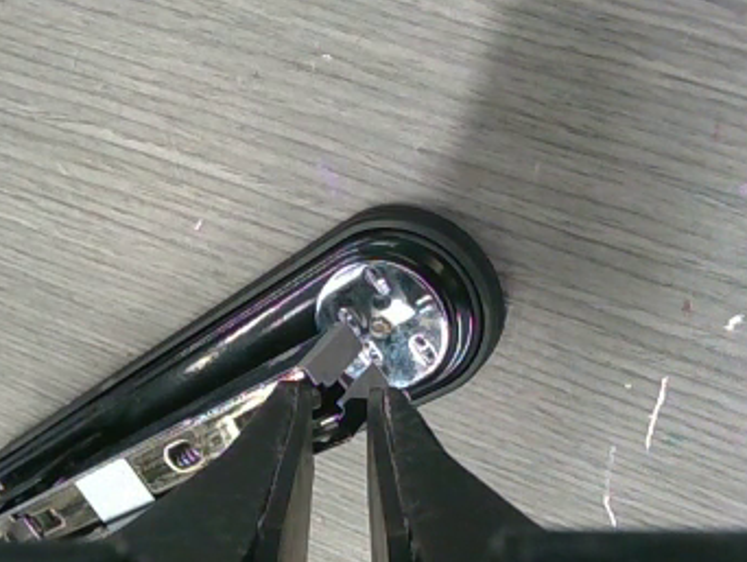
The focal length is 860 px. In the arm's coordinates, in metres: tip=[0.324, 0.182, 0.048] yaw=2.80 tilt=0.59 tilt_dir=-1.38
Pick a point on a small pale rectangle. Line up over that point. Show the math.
Small pale rectangle: at (114, 488)
Going straight down, the gripper lands at: (388, 340)
Gap right in the image ≈ -0.056 m
Gap up in the image ≈ -0.035 m
Image right, in the arm's axes = (cos(yaw), sin(yaw)) = (cos(2.80), sin(2.80)) = (-0.942, 0.335)
Image up, in the arm's axes = (-sin(yaw), cos(yaw)) = (-0.335, -0.942)
Move = gap right × image right + gap up × image up = -0.056 × (-0.942, 0.335) + (-0.035) × (-0.335, -0.942) = (0.064, 0.014) m
New position = tip + move = (0.324, 0.182) + (0.064, 0.014) = (0.388, 0.196) m
Length of the move = √(0.064² + 0.014²) = 0.066 m
Lined up before moving (within 0.02 m)? 0.066 ≥ 0.02, so no
